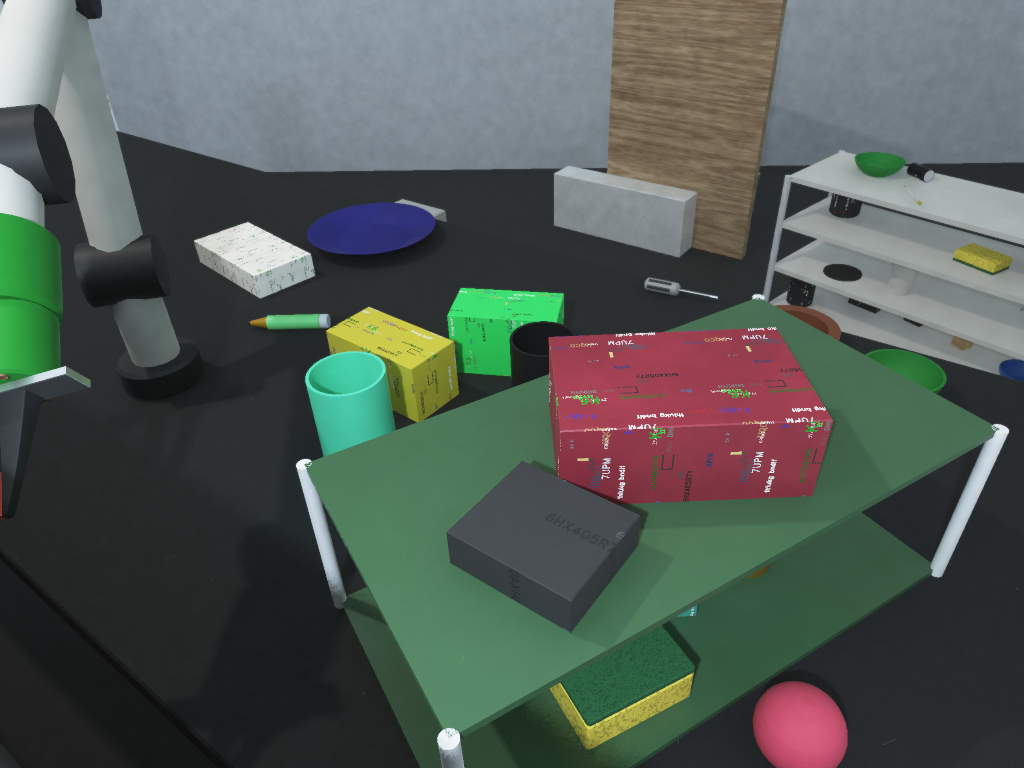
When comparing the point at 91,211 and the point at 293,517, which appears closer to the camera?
the point at 293,517

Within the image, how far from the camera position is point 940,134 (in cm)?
380.3

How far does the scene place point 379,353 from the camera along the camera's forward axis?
0.770 metres

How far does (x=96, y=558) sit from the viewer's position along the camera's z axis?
0.646 metres

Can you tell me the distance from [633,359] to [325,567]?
0.935ft

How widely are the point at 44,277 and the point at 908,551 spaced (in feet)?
2.241

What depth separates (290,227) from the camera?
1.228m

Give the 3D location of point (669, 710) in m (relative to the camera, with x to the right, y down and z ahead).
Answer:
(0.109, 0.226, 0.507)

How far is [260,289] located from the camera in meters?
1.021

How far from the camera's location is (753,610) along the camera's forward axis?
1.875ft

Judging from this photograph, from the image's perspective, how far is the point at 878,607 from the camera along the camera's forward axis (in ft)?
1.880

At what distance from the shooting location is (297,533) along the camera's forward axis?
0.662 meters

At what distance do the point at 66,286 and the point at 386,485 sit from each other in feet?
2.783

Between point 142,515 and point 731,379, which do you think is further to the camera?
point 142,515

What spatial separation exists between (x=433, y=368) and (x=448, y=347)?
28mm

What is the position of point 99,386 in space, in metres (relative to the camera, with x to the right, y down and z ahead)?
(-0.486, 0.003, 0.864)

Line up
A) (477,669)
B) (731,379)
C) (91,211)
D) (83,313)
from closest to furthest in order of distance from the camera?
1. (477,669)
2. (731,379)
3. (91,211)
4. (83,313)
